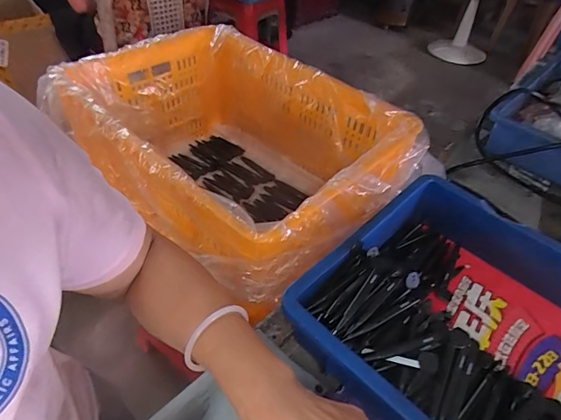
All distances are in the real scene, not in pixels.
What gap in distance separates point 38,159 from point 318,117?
0.539m

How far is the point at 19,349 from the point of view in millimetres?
218

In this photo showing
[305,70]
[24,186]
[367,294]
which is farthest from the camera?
[305,70]

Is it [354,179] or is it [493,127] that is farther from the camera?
[493,127]

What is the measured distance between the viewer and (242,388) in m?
0.288

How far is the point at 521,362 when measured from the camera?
1.374ft

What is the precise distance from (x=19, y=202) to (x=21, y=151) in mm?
28

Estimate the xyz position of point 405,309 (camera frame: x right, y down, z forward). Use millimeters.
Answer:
(124, 98, 392)

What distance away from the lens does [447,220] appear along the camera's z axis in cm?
50.9

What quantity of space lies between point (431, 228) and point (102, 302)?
3.186 feet

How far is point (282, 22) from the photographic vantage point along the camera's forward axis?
1.837 meters

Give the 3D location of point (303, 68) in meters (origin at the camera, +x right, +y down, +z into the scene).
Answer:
(0.039, -0.244, 0.674)

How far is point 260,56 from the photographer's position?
72.7 cm

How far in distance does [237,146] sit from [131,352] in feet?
2.164

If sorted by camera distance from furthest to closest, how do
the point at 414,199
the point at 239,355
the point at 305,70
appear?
the point at 305,70 > the point at 414,199 > the point at 239,355

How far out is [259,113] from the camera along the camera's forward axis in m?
0.788

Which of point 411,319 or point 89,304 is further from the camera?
point 89,304

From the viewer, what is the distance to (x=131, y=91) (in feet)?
2.354

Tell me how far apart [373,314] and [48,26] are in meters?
1.295

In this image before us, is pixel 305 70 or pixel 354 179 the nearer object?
pixel 354 179

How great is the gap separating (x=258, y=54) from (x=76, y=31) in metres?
0.959

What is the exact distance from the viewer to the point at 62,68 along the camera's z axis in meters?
0.619

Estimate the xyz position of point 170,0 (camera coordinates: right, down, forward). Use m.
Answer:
(-0.327, -0.625, 1.165)
